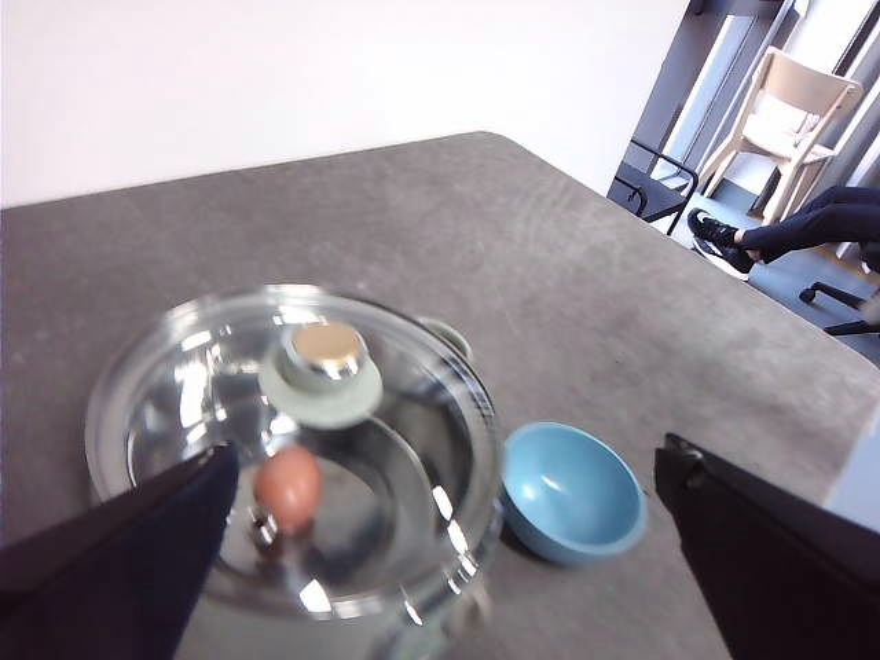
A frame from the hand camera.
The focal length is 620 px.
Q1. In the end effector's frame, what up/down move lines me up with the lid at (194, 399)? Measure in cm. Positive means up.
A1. -11.7

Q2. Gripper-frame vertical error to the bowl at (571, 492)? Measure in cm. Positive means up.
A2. -24.5

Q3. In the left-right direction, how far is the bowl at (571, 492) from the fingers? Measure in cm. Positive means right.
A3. 10.4

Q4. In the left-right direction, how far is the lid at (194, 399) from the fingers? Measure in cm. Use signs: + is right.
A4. -17.0

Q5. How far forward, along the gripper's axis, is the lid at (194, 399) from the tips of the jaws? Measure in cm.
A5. 26.0

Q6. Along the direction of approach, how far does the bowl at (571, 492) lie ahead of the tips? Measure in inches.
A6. 13.2

